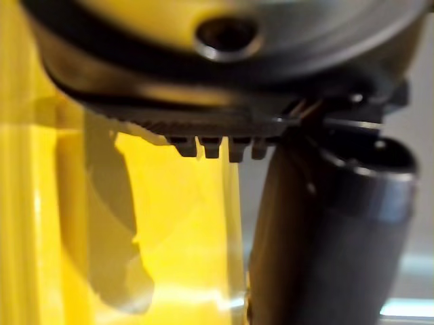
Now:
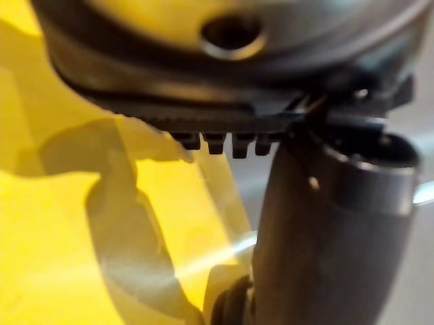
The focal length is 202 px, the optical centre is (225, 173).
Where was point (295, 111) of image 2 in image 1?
on the gripper
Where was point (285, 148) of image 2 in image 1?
on the gripper
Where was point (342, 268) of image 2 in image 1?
on the gripper
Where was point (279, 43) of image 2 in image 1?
on the gripper
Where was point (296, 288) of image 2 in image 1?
on the gripper
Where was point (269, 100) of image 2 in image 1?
on the gripper
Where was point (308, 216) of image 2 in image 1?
on the gripper
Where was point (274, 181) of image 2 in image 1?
on the gripper
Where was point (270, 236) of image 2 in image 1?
on the gripper
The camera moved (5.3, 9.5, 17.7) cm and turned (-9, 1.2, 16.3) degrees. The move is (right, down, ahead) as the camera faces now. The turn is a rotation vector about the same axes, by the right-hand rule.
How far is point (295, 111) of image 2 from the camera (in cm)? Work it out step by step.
In image 1: it moves with the camera, so can't triangulate
Depth by eye ≈ 5.5 cm
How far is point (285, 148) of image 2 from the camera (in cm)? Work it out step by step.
In image 1: it moves with the camera, so can't triangulate
Depth by eye ≈ 6.0 cm
